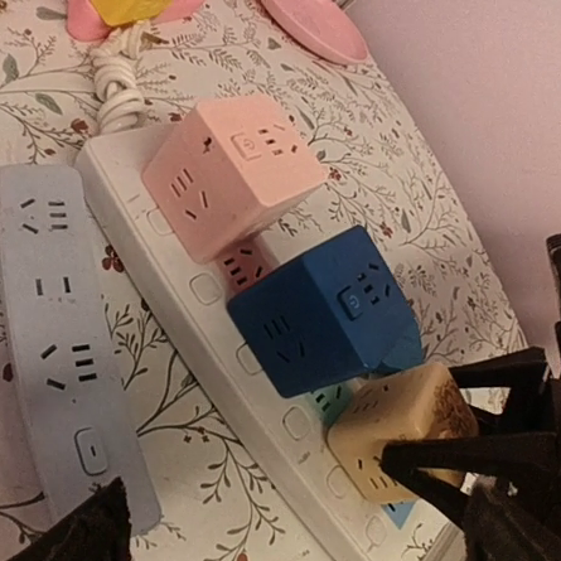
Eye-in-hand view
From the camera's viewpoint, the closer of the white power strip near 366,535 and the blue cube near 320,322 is the blue cube.
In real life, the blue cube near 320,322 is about 80 millimetres long.
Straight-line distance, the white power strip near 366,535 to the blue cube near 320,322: 132 millimetres.
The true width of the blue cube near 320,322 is 56 millimetres.
